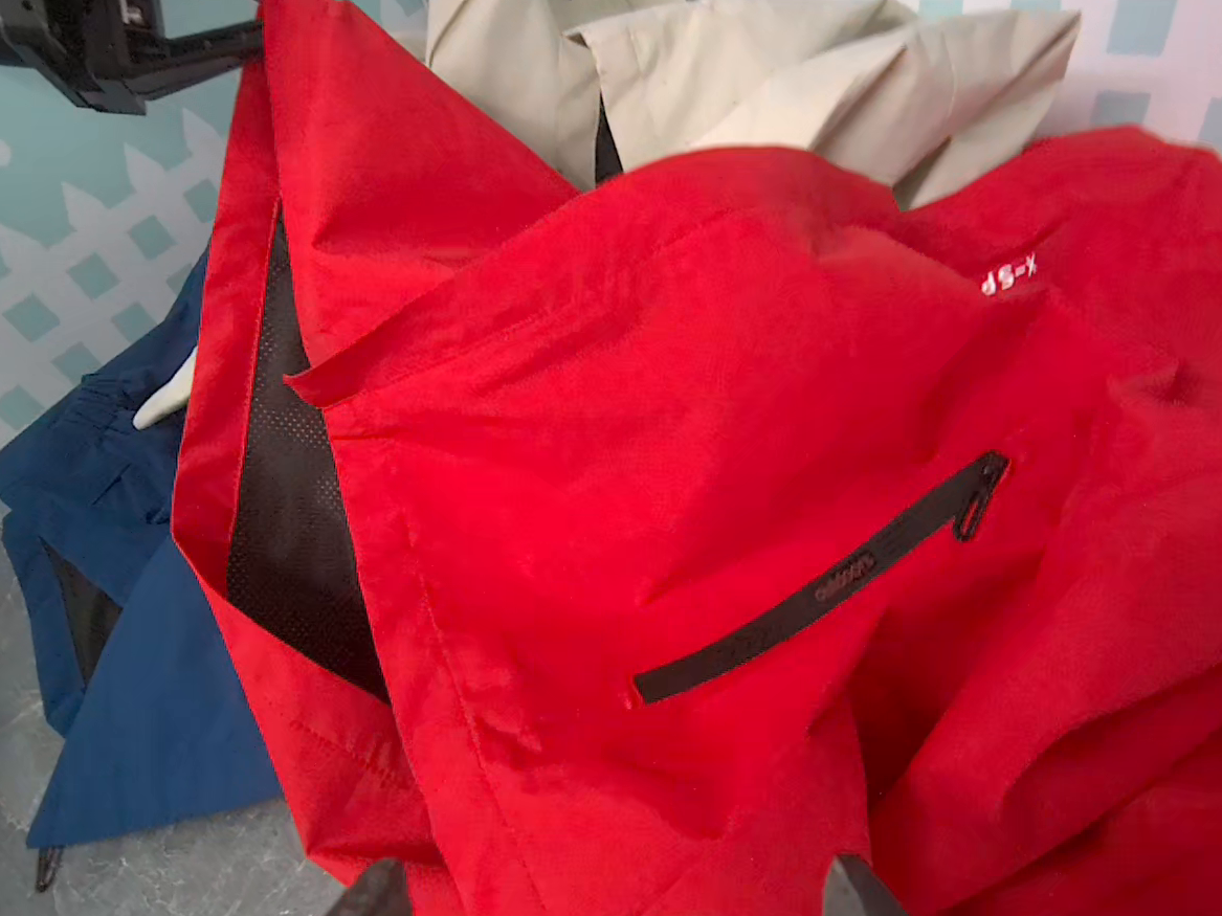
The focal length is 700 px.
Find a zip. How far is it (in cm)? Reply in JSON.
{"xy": [952, 509], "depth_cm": 29.9}
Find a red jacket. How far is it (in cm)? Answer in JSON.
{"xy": [1057, 539], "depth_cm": 24.7}
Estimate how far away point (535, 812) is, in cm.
21.6
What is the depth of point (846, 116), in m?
0.372
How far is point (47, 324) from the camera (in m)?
0.630
